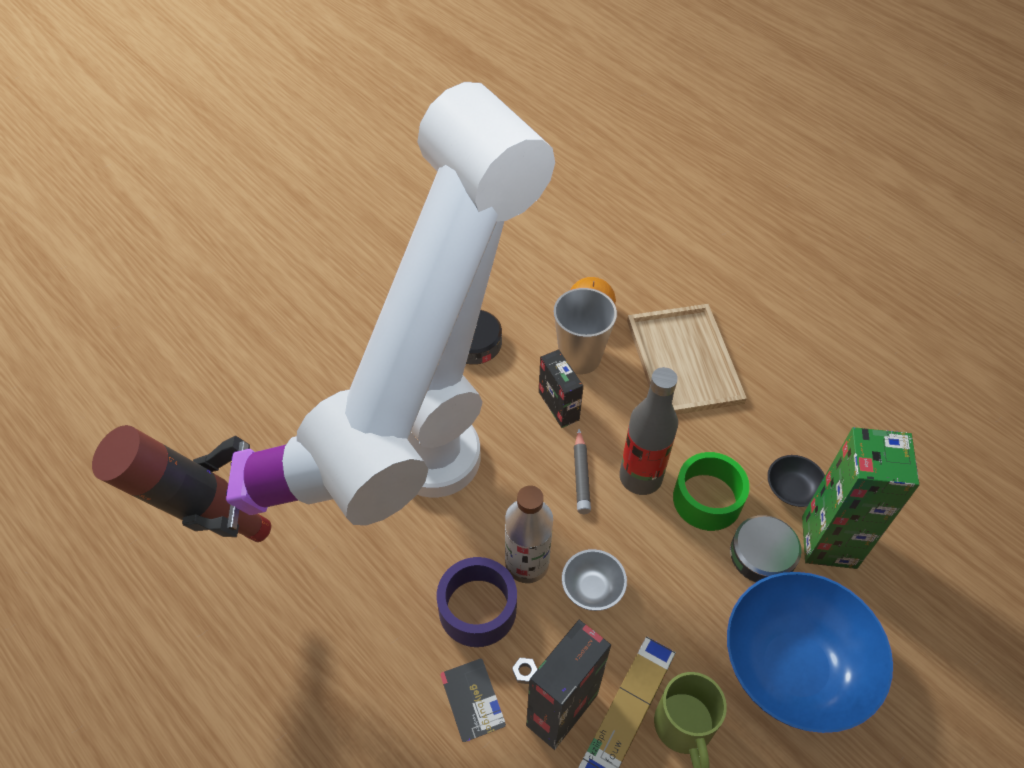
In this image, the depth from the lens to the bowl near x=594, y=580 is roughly 46.8 in.
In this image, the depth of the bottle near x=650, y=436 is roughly 45.2 in.
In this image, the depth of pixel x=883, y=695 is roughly 41.4 in.
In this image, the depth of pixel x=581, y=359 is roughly 52.8 in.
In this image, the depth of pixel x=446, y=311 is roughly 35.7 in.
